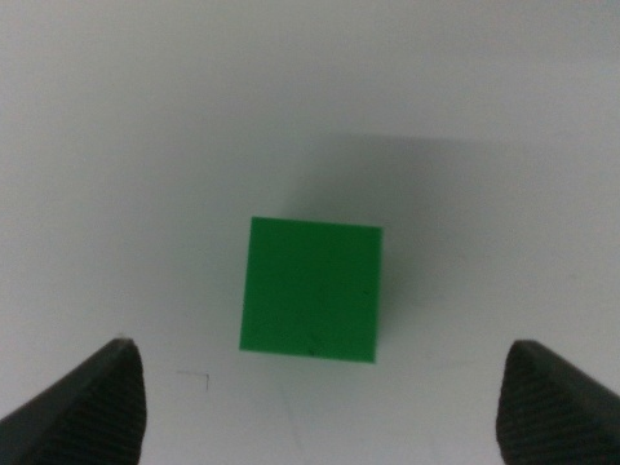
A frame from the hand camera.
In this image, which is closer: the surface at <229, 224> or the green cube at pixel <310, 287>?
The green cube at pixel <310, 287>.

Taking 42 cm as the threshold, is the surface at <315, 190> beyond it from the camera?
No.

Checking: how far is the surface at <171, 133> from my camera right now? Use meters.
0.265 m.

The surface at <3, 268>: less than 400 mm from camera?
Yes.

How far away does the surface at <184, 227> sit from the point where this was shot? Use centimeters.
26.0 cm.

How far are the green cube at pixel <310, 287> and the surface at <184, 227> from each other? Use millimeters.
77 mm.

